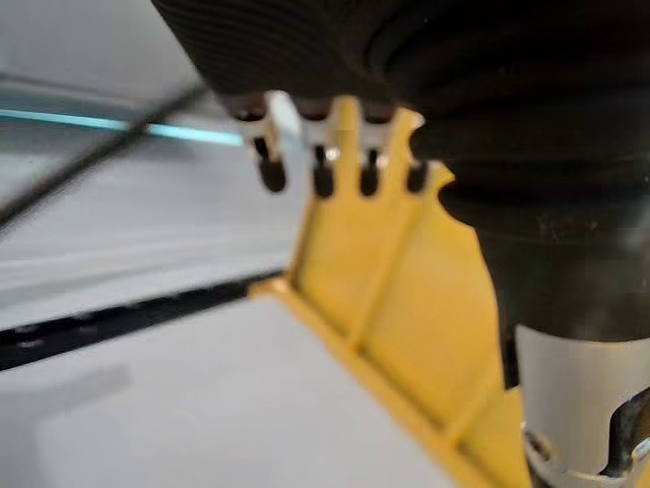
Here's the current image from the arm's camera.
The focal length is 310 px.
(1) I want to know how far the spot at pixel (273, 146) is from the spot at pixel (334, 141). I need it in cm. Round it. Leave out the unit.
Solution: 4
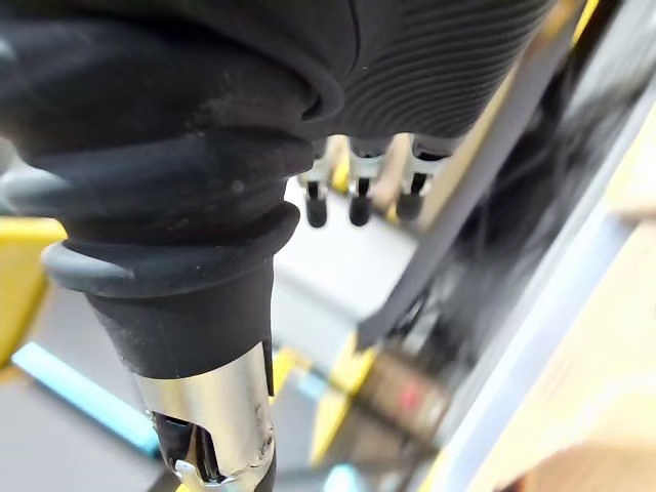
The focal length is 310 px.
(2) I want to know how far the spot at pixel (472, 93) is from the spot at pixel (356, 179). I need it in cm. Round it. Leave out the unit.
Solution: 8
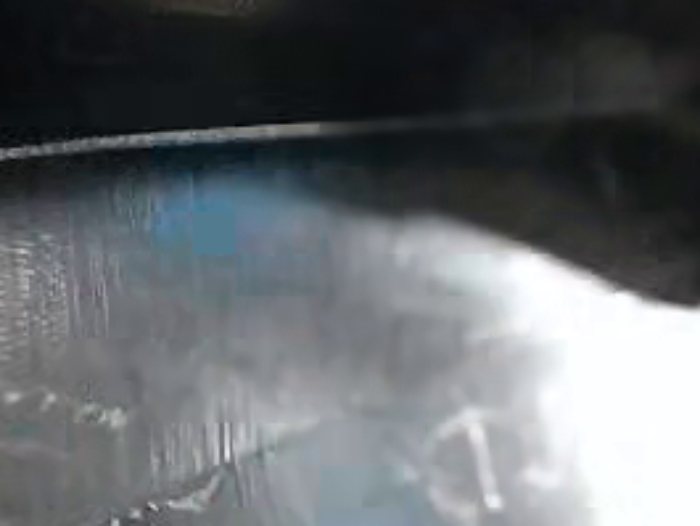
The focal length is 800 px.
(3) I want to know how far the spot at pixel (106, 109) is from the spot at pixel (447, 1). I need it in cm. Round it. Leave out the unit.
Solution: 4
